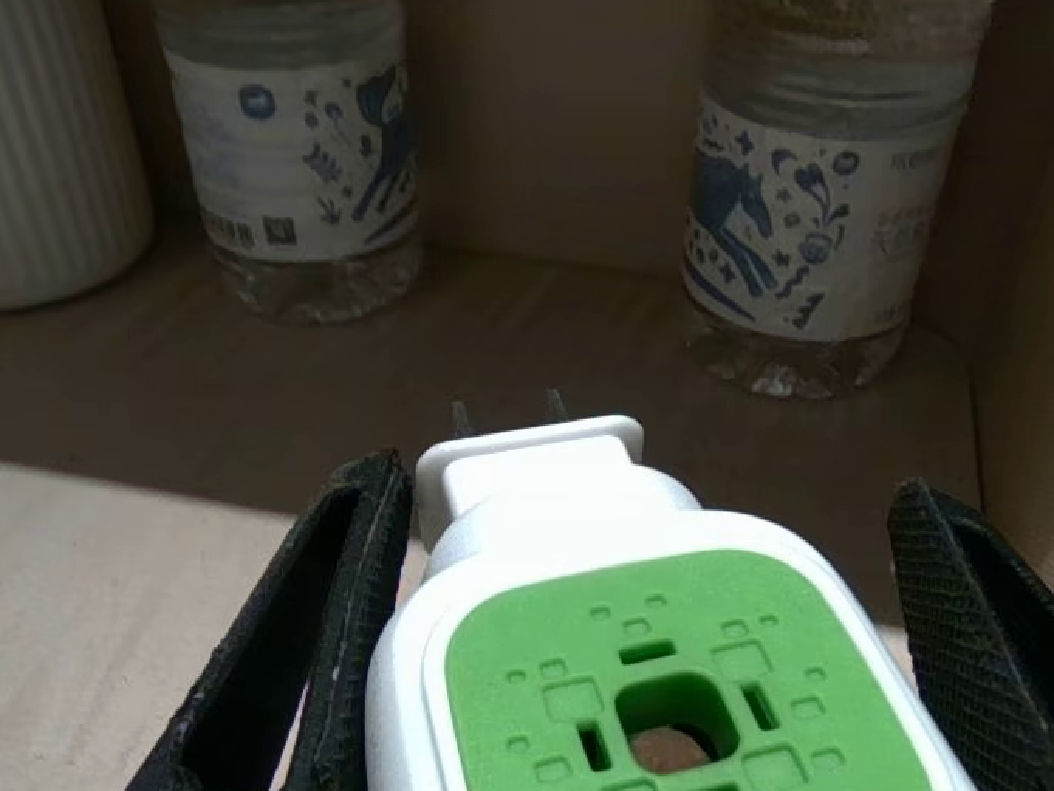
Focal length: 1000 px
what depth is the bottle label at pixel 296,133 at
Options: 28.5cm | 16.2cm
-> 28.5cm
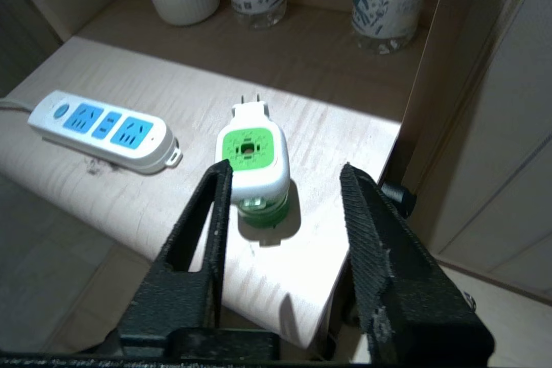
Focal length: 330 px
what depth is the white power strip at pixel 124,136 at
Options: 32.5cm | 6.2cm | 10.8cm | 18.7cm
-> 32.5cm
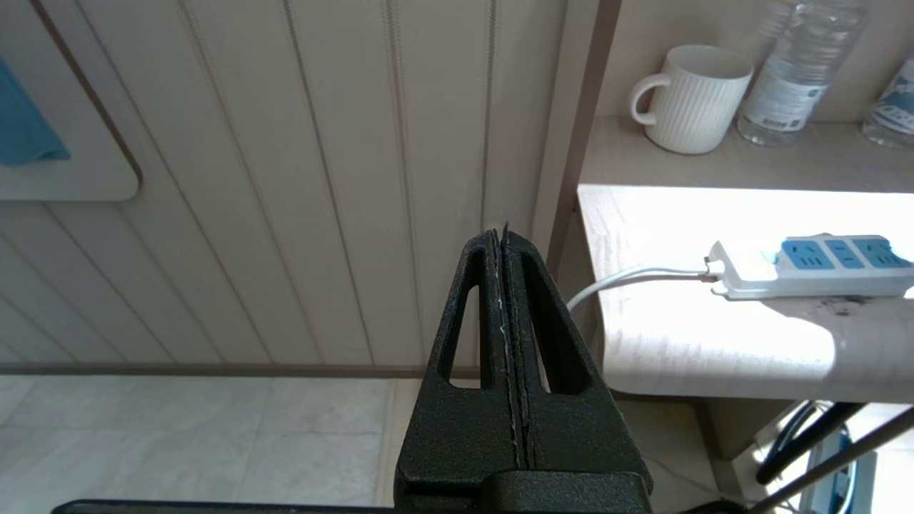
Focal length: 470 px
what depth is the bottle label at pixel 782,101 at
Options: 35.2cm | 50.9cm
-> 50.9cm
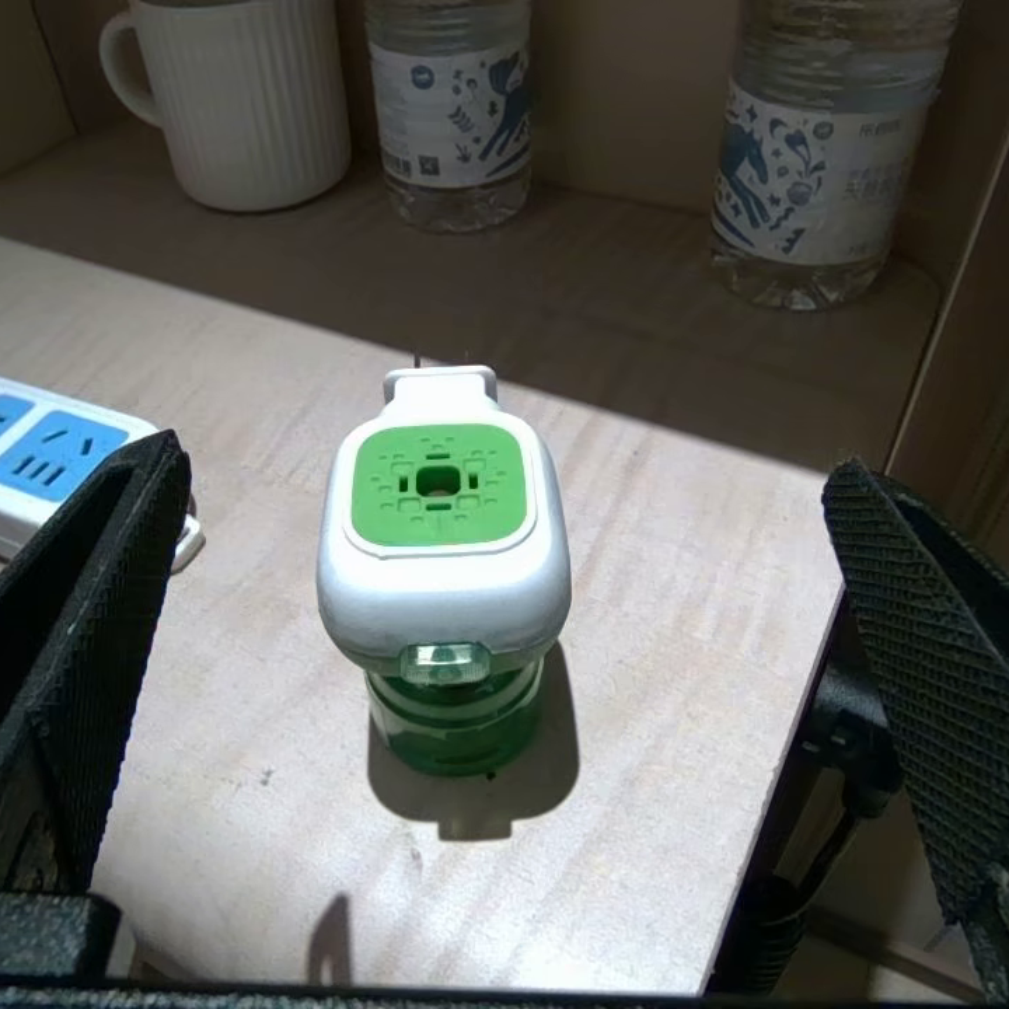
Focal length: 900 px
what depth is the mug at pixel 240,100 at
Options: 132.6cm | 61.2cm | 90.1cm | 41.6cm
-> 41.6cm
